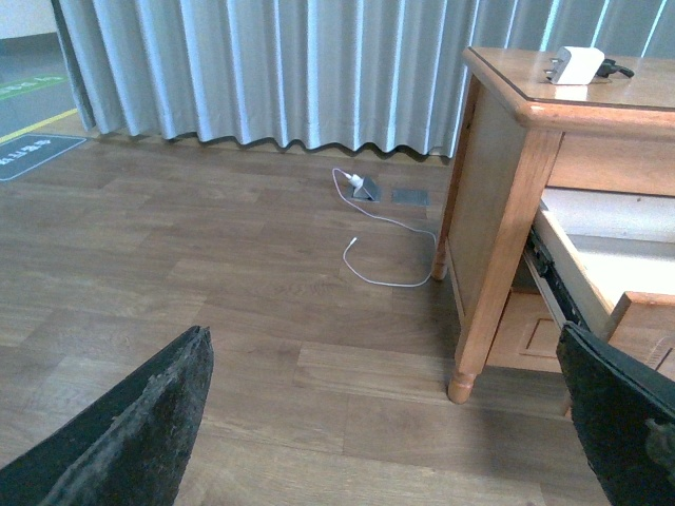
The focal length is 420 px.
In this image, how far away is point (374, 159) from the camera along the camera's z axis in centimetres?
170.5

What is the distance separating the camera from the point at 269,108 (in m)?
1.673

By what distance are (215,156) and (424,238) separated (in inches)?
36.72

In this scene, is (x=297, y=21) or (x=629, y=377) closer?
(x=629, y=377)

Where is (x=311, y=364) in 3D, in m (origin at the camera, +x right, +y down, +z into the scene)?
(-0.049, 0.202, 0.805)

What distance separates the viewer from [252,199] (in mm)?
1368

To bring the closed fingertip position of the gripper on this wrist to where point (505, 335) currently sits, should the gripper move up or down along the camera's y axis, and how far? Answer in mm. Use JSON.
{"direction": "down", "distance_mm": 91}

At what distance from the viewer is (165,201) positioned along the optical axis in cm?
133.1

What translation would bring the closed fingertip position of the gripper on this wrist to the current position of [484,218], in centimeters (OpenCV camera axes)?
(19.9, -7.8, 48.9)

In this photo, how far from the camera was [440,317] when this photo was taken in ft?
3.039

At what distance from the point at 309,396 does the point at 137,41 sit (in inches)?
60.47

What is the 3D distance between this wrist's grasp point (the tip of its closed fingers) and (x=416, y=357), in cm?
75.8

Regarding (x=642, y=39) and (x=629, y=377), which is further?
(x=642, y=39)

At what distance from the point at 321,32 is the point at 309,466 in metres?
1.428

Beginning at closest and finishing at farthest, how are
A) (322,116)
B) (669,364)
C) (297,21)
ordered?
(669,364)
(297,21)
(322,116)

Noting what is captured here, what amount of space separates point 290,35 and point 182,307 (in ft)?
3.589

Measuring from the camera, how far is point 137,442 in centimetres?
7.2

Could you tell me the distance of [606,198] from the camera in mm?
560

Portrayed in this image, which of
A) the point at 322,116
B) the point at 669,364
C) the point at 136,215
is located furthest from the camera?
the point at 322,116

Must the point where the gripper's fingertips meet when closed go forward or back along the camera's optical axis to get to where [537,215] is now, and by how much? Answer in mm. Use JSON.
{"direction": "forward", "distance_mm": 412}

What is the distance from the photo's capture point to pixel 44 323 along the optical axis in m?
0.874

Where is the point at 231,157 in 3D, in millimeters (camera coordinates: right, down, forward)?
(-419, -400, 1662)

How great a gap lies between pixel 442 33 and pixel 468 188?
99.7cm

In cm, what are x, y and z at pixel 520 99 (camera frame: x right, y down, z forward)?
(19.1, -16.6, 43.6)

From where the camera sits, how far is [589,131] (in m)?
0.428

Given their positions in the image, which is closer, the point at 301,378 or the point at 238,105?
the point at 301,378

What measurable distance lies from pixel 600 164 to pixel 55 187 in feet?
5.091
